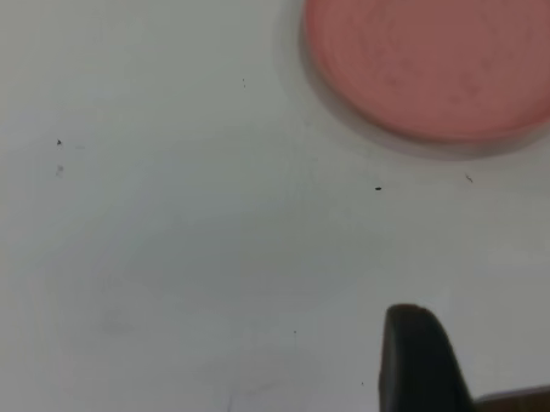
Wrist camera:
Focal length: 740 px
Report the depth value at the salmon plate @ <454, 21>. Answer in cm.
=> I'd say 52.7 centimetres.
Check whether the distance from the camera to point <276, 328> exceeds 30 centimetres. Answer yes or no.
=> Yes.
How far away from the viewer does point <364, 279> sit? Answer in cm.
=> I'd estimate 44.6 centimetres.
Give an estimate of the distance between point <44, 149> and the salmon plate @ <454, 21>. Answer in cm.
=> Around 29.6 centimetres, point to point.
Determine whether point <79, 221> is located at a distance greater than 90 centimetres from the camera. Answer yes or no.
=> No.
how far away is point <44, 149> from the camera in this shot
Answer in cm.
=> Point <44, 149> sits about 48.8 centimetres away.
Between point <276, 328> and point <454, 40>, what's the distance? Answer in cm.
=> roughly 24.0 centimetres
